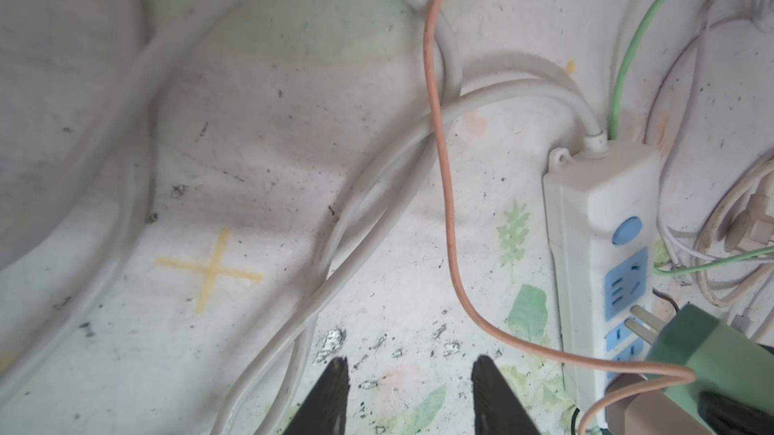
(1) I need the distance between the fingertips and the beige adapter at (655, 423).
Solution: Around 18.1 centimetres, I'd say.
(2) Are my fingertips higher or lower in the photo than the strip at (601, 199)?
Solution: The fingertips are lower in the photo.
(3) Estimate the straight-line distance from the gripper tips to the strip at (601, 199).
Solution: 11.8 centimetres from the fingertips.
